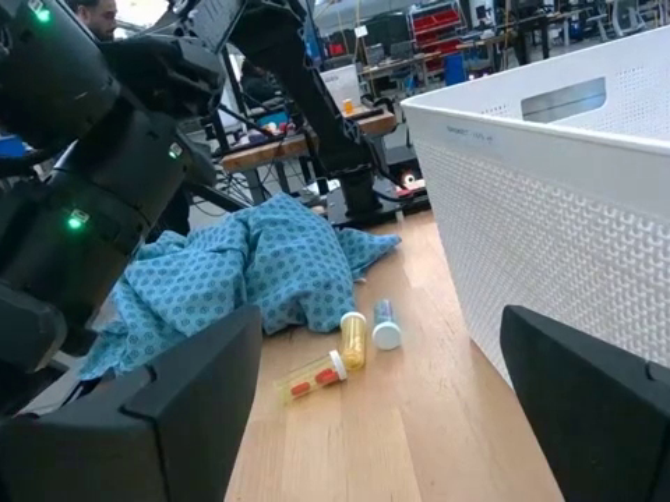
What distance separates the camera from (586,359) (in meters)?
0.076

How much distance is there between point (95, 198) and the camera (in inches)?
8.83

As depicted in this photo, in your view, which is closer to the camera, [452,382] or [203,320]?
[452,382]

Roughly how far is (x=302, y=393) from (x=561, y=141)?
0.314 metres

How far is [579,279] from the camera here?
0.182 meters

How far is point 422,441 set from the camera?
0.315 metres

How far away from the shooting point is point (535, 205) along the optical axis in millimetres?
195

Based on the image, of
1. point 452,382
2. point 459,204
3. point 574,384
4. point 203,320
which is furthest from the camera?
point 203,320

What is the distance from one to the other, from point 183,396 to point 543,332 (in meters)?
0.066

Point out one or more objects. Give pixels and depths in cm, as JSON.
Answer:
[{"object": "cloth", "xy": [249, 272], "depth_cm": 51.0}]

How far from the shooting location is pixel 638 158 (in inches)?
4.92

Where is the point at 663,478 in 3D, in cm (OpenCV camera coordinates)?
(4.4, 3.1, 6.0)

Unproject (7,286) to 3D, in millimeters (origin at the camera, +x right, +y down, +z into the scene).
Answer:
(-139, 15, 194)

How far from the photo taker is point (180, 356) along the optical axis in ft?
0.255

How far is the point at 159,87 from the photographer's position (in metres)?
0.258

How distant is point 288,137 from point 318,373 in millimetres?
1736

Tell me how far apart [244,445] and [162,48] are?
0.954 feet

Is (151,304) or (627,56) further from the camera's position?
(151,304)
